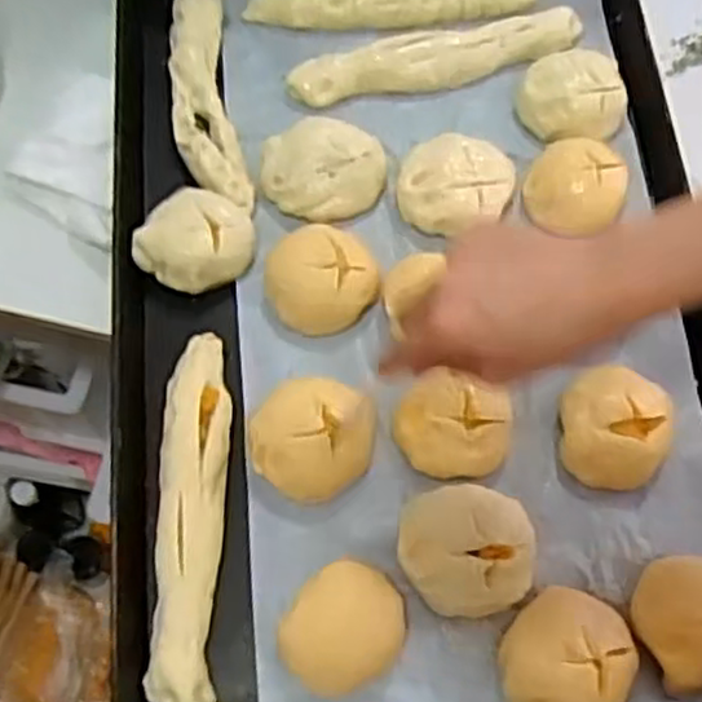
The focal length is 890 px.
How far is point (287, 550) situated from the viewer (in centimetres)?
56.8

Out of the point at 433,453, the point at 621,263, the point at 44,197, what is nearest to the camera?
the point at 621,263

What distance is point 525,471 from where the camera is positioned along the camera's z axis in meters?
0.565

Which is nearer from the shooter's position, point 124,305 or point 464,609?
point 464,609

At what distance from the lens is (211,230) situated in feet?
1.992

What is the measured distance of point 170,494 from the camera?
21.68 inches

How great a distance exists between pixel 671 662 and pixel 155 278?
408 mm

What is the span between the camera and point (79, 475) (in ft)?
3.484

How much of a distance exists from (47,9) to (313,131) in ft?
0.880

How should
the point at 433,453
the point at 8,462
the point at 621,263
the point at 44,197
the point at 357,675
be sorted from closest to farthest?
the point at 621,263 < the point at 357,675 < the point at 433,453 < the point at 44,197 < the point at 8,462

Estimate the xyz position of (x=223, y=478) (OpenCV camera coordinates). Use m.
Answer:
(-0.080, 0.080, 0.558)

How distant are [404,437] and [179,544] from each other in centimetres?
15.2

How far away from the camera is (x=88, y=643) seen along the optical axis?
49.09 inches

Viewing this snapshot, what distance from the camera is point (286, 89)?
0.684 metres

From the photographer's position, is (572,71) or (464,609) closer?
(464,609)

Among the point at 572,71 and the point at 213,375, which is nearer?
the point at 213,375

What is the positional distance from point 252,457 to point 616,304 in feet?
0.843

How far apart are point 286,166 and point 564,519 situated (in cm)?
30.7

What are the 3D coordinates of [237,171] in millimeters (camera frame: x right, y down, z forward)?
(-81, -127, 643)

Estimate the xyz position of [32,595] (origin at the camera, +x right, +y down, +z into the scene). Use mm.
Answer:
(-445, 343, 1259)

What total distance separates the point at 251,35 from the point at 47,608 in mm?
884

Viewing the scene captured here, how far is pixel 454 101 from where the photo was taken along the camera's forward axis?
0.694m

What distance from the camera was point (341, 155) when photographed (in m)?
0.629
